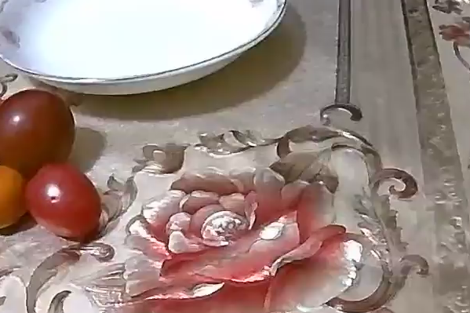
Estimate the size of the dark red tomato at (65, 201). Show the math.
Actual size ≈ 3.6 cm
Endpoints: (33, 175), (97, 228)
Size in pixels = √((97 - 33)² + (228 - 175)²) = 83 px
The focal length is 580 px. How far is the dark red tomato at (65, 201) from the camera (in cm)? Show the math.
Distance from the camera = focal length · actual size / size in pixels = 580 · 3.6 / 83 = 25.2 cm
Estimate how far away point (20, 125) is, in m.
0.25
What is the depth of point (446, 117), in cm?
30.0
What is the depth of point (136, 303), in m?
0.22
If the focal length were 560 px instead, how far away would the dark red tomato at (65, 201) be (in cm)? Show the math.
Distance from the camera = focal length · actual size / size in pixels = 560 · 3.6 / 83 = 24.3 cm
